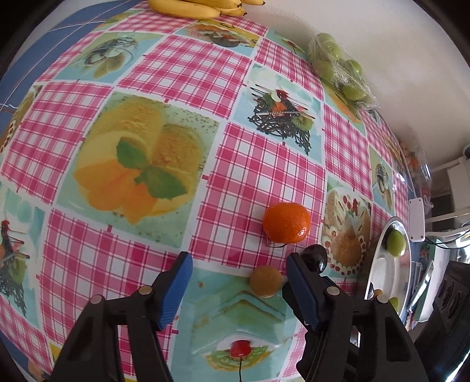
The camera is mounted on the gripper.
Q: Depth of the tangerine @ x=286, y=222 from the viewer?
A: Approximately 12.1 cm.
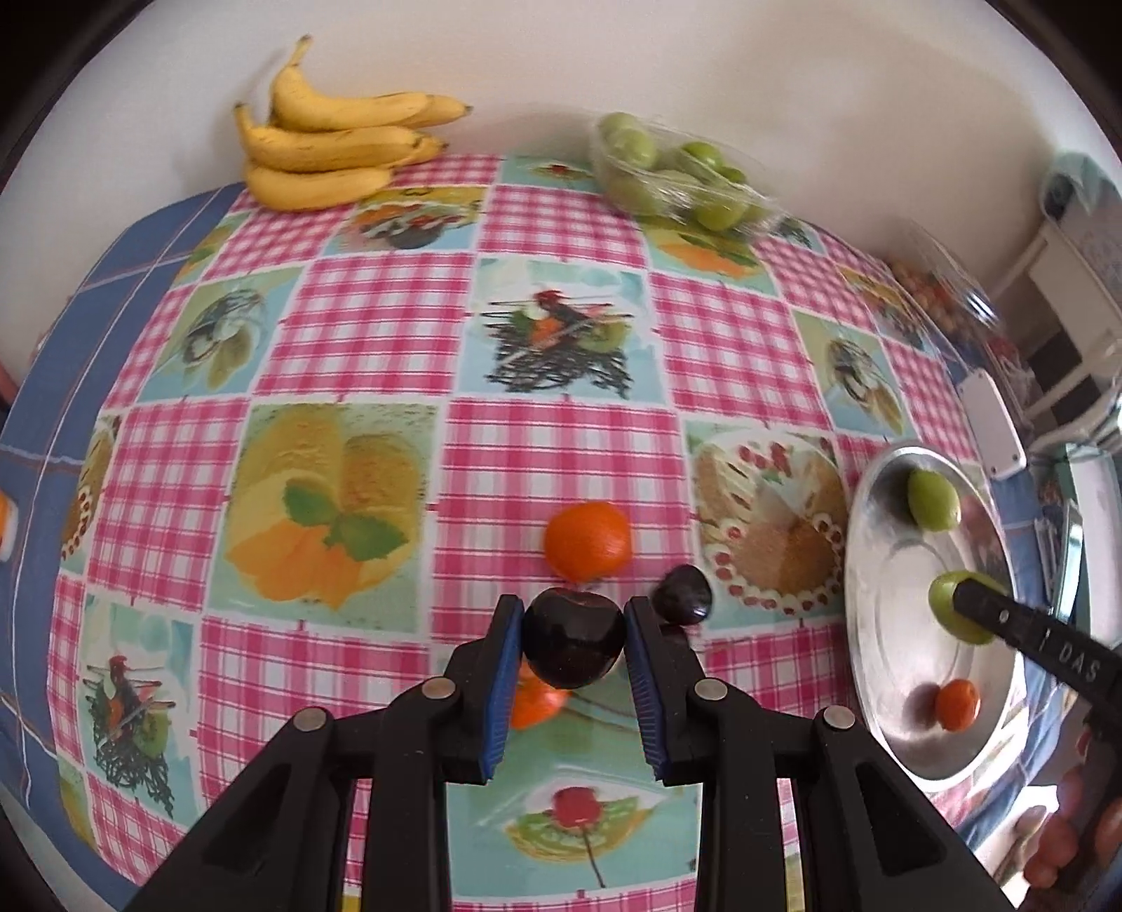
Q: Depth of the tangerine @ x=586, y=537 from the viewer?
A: Approximately 16.4 cm.
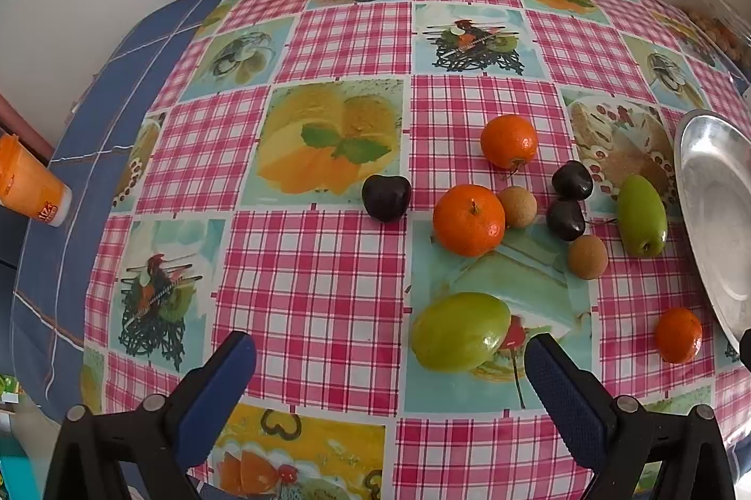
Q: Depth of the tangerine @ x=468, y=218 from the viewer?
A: Approximately 16.0 cm.
